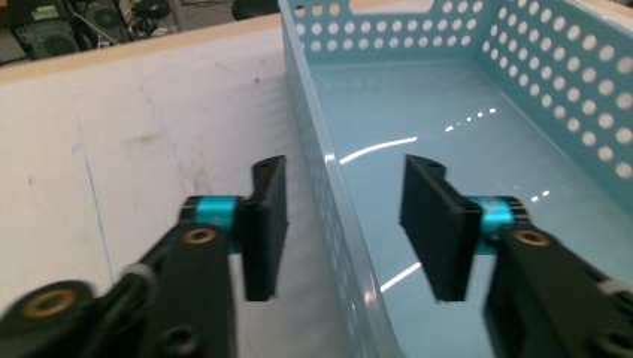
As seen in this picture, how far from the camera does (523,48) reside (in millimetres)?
273

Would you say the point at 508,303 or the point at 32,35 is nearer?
the point at 508,303

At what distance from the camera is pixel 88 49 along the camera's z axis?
1.243 metres

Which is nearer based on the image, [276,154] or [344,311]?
[344,311]

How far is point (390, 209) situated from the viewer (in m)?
0.205

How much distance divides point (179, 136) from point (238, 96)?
64 millimetres

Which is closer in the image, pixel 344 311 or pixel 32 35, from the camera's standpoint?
pixel 344 311

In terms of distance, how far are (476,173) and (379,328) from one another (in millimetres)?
189

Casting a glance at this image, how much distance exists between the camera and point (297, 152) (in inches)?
9.27

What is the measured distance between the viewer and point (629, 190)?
0.211m

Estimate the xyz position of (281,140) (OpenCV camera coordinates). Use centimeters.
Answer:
(-2.6, -2.9, 24.3)

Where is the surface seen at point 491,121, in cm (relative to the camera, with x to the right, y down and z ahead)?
(14.6, -4.8, 26.9)

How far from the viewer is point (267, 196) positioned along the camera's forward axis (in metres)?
0.084

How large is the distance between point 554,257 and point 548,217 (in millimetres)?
172

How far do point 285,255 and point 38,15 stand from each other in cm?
141.3

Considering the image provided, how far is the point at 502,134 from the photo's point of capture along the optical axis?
259mm

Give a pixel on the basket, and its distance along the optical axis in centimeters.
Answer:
[554,67], 24.9 centimeters

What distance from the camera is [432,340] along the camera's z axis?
0.154 m
